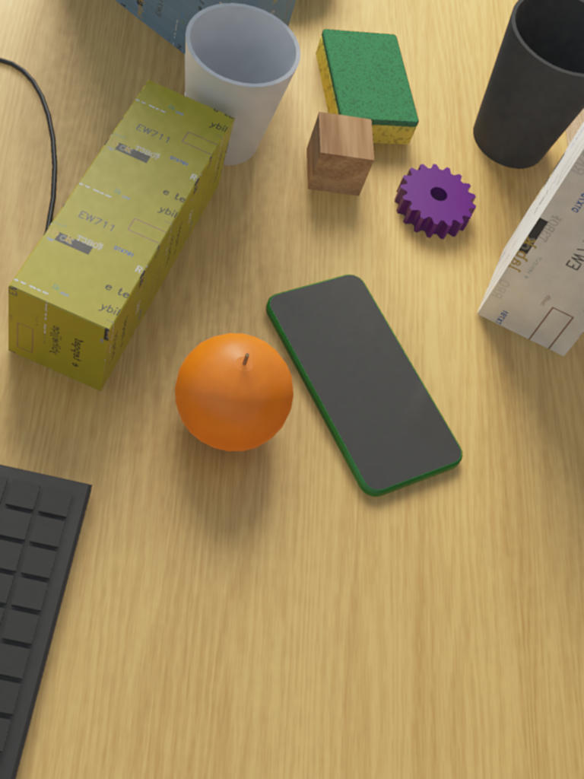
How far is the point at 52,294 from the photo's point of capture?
63.7 cm

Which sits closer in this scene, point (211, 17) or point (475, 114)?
point (211, 17)

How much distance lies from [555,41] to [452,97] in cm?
9.5

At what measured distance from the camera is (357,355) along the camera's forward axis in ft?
2.431

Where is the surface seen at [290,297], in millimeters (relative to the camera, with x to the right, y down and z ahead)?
(-1, -63, 753)

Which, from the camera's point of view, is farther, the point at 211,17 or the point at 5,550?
the point at 211,17

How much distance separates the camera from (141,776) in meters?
0.581

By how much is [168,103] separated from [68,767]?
1.384 ft

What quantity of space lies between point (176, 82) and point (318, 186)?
0.141 m

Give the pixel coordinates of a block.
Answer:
(339, 154)

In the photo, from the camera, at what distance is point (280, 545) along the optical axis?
66.7 centimetres

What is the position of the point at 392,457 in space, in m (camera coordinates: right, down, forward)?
(0.065, 0.044, 0.706)

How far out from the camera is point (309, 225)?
801 mm

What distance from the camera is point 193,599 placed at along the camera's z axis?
0.637 meters

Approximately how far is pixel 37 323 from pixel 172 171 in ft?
0.444

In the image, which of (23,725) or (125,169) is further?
(125,169)

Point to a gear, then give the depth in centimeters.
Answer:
[435,201], 81.8 centimeters

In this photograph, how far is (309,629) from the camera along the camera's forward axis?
2.111 ft

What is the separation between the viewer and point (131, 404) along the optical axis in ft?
2.274
